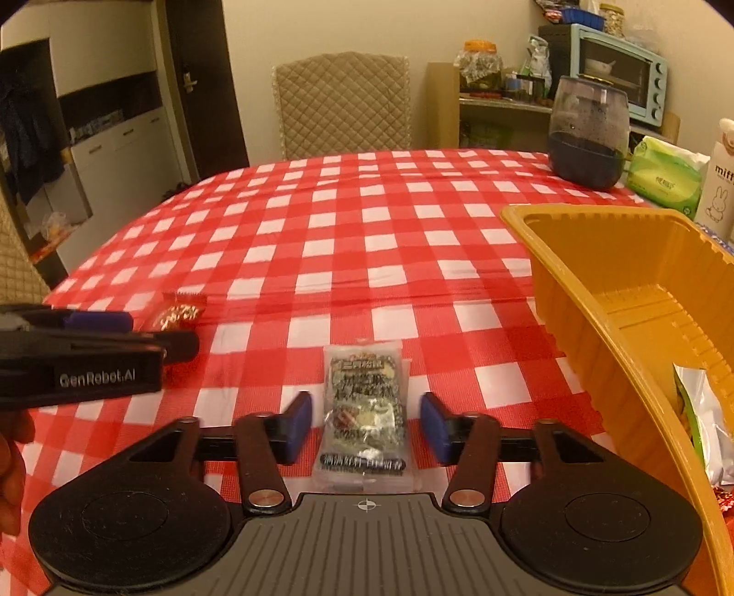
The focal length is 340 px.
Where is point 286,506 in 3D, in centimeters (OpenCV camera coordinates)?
(-1.5, 3.6, 5.6)

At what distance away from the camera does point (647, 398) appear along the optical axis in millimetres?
90

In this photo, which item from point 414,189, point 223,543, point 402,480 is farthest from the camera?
point 414,189

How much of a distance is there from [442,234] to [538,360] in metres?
0.15

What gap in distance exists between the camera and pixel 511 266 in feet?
0.83

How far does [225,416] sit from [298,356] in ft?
0.19

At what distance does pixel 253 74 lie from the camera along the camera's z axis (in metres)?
1.00

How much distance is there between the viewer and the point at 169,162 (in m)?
2.35

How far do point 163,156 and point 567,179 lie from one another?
2915 millimetres

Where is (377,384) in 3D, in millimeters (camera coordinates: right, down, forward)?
(5, 28, 141)

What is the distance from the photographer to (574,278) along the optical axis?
13.9 centimetres

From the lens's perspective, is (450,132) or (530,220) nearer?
(530,220)

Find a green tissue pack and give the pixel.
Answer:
(665, 174)

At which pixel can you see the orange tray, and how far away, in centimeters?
[642, 294], 21.8 centimeters

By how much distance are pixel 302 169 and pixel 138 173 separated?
232.4cm

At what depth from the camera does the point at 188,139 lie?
8.088ft

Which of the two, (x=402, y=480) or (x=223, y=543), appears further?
(x=402, y=480)

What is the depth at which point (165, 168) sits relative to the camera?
7.539 feet

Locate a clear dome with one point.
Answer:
(587, 133)

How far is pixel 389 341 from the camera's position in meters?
0.21
